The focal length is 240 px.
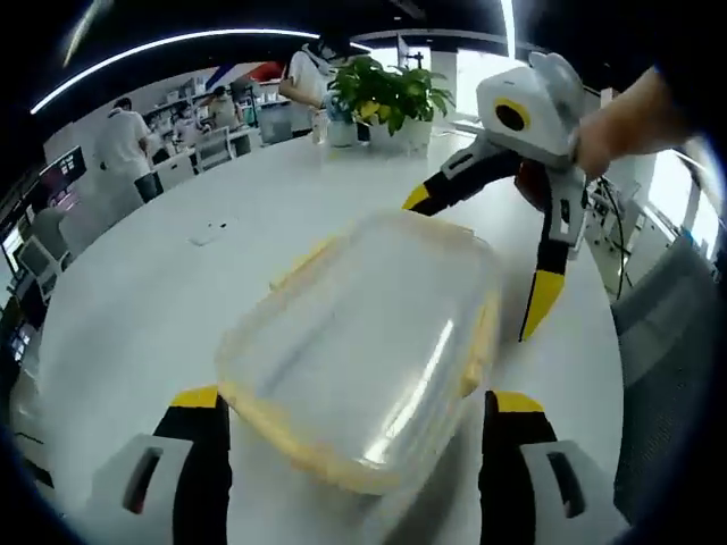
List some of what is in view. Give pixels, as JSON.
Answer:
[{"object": "clear food container", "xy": [364, 346]}, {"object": "monitors", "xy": [63, 170]}]

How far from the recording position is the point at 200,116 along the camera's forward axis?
2.596 metres

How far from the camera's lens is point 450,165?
19.4cm

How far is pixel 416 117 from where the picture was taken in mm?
586

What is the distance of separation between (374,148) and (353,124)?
130mm

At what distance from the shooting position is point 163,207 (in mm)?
490

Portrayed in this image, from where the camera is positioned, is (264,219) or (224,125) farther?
(224,125)

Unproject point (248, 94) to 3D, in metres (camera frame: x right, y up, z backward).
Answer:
(-1.841, 3.041, -2.727)

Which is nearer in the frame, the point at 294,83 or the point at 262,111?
the point at 294,83

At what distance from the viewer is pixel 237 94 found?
2623mm

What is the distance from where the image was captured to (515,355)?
168 mm

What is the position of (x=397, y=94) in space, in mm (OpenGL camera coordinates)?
(101, 524, -524)

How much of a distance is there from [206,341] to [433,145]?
0.948 meters

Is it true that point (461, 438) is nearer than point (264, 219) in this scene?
Yes

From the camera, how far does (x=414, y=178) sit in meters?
0.479

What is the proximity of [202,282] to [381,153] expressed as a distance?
61.9cm

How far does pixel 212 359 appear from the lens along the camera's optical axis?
0.172m

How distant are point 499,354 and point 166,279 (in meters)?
0.397
